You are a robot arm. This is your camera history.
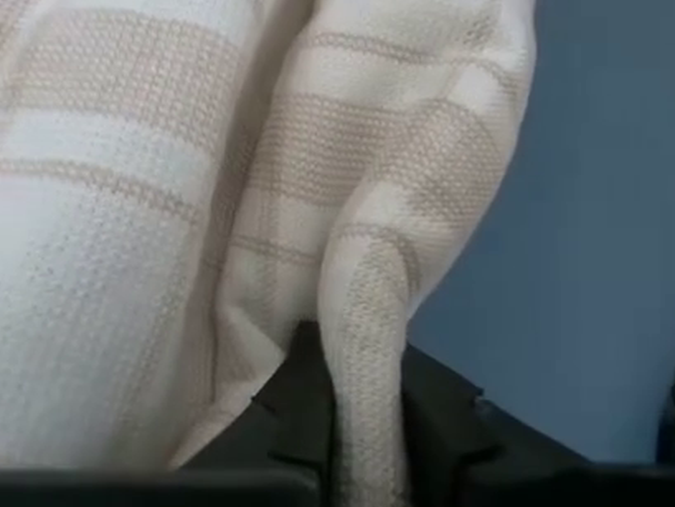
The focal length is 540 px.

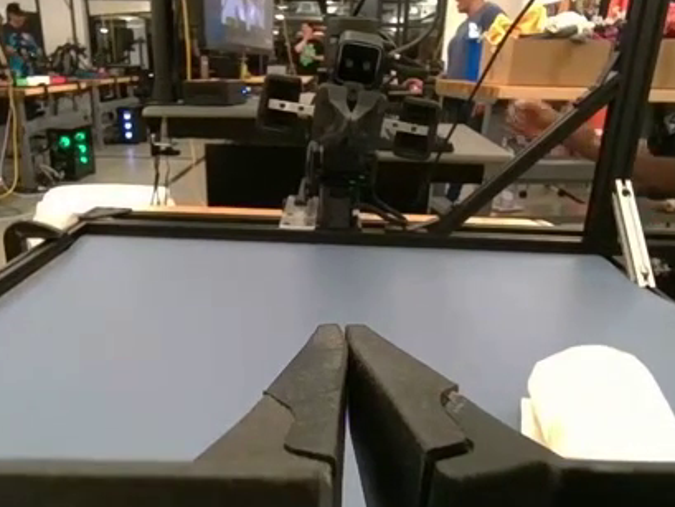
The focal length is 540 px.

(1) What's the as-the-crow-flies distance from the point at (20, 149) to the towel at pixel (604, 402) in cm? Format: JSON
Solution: {"value_cm": 446.7}
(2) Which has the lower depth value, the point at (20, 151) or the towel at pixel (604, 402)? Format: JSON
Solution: {"value": "towel at pixel (604, 402)"}
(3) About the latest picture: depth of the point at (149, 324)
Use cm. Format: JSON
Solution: {"value_cm": 50.6}
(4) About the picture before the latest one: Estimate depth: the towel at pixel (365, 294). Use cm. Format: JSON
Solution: {"value_cm": 8.1}
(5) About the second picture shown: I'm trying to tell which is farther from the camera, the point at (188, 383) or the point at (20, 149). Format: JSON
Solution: {"value": "point at (20, 149)"}
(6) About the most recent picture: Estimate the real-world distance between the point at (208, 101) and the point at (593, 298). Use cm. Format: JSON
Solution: {"value_cm": 88.0}
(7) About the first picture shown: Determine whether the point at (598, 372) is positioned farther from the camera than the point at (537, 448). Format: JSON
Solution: {"value": true}
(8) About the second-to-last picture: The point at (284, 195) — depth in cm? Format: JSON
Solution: {"value_cm": 9.7}
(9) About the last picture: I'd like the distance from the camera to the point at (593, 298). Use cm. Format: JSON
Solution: {"value_cm": 64.6}
